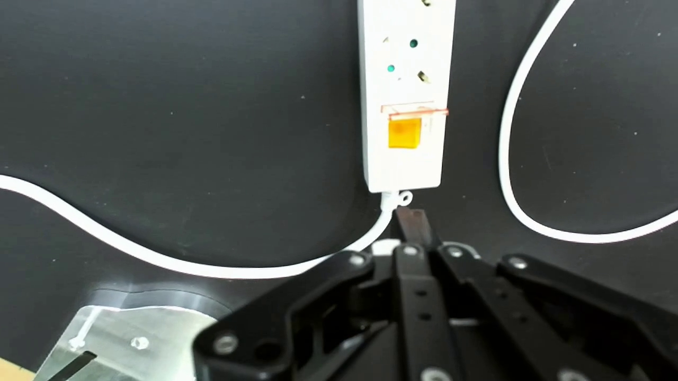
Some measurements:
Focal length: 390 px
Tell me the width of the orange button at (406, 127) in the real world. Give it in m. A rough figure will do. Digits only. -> 0.02
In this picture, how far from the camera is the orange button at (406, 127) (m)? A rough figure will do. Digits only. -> 0.24
